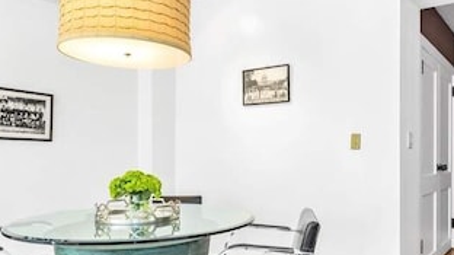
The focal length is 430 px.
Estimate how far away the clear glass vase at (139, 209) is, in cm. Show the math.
Edges: (125, 213), (153, 213)
Real size ≈ 14.2 cm
Apparent size = 153 − 125 = 28 px
Distance from the camera = focal length × real size ÷ apparent size = 430 × 14.2 ÷ 28 = 218.1 cm
